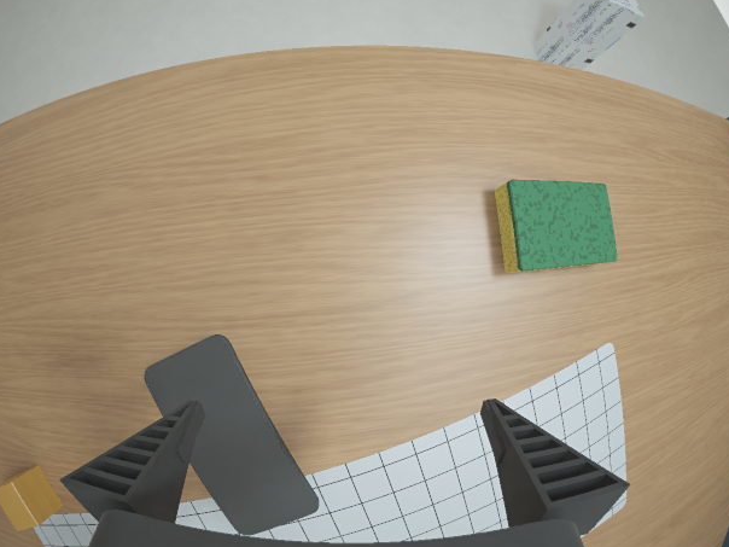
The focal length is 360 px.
Ranking the cube @ (28,499) and the point at (1,332) by distance from the camera, which comes out farther? Answer: It would be the point at (1,332).
Ranking the point at (543,102) and the sponge @ (554,225) by distance from the camera, which comes out farther? Answer: It would be the point at (543,102).
Quick one: depth of the phone @ (233,437)? No need to be exact. Answer: Approximately 233 mm.
Let me know whether the point at (522,261) is farther from the camera than 200 mm. Write 1 for yes and 0 for no. Answer: 1
How far apart are the sponge @ (554,225) and the phone @ (233,437) in real space, point to point? No need to be exact. Answer: I get 288 mm.
Is the point at (209,524) nearer than 500 mm to the camera or not? Write 1 for yes and 0 for no. Answer: 1
What distance separates the point at (239,209) from the camera? No need to be exact. Answer: Roughly 252 mm.
